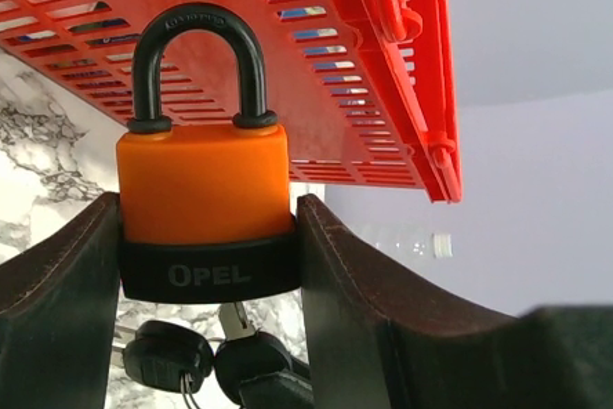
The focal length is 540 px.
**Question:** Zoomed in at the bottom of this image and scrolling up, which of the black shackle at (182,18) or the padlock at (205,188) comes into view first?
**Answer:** the padlock

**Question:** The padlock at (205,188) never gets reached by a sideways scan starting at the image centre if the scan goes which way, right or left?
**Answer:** right

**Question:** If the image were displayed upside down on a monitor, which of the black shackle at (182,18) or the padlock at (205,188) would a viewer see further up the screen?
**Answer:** the padlock

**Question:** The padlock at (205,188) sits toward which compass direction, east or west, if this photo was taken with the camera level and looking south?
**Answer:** east

